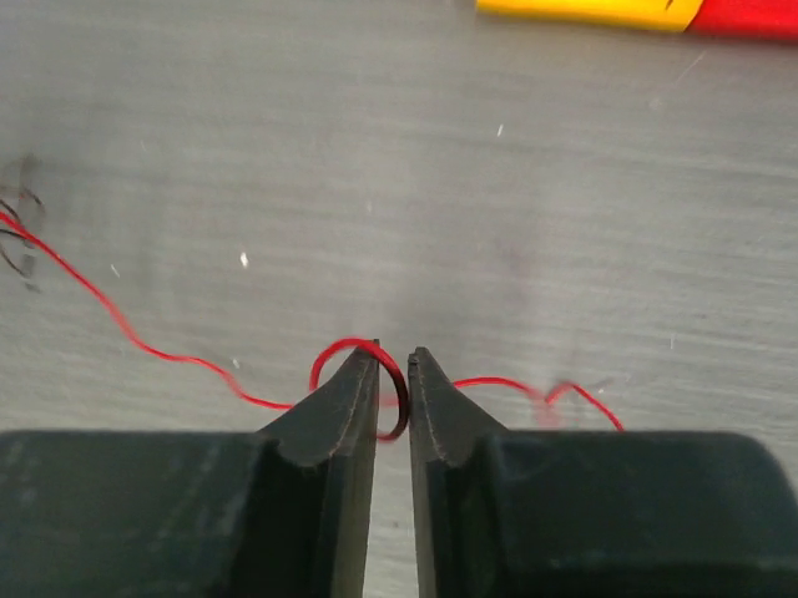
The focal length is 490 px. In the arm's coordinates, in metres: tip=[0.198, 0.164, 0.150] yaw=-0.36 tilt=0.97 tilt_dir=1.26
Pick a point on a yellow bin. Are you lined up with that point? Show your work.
Yellow bin: pixel (661, 19)
Where the gripper would land if it went straight down: (413, 350)
Offset right in the picture ~ 0.136 m
Offset up in the picture ~ 0.181 m
Picture right, in the arm's axes = (cos(yaw), sin(yaw)) = (cos(-0.36), sin(-0.36)) = (0.936, -0.352)
Picture up, in the arm's axes = (-sin(yaw), cos(yaw)) = (0.352, 0.936)
Move = offset right * picture right + offset up * picture up = 0.136 * (0.936, -0.352) + 0.181 * (0.352, 0.936) = (0.191, 0.122) m
Goal = tip + move = (0.198, 0.164) + (0.191, 0.122) = (0.389, 0.286) m
Distance to move = sqrt(0.191**2 + 0.122**2) = 0.227 m
Lined up (within 0.02 m)? 0.227 >= 0.02, so no
